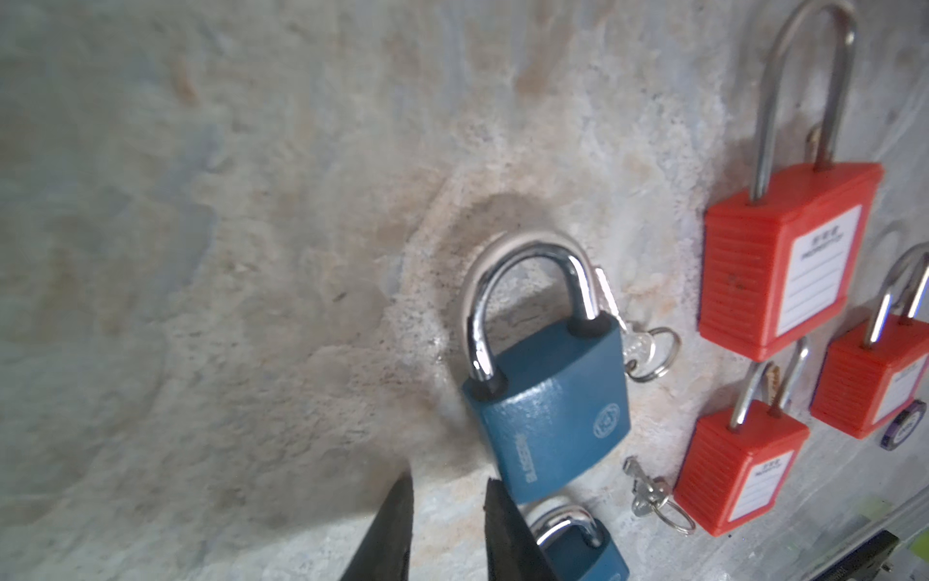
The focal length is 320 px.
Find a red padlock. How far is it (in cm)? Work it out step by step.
Pixel: (743, 452)
Opposite edges: (713, 413), (796, 455)
Apparent span = √((796 − 713)² + (455 − 413)²) = 93 px
True span ≈ 3.8 cm
Distance from the camera = focal length × true span / apparent span = 320 × 3.8 / 93 = 13.1 cm
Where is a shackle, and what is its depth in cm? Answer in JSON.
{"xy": [827, 140], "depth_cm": 9.3}
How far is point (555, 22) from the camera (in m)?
0.067
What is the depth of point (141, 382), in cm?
6.4
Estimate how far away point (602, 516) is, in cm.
14.1
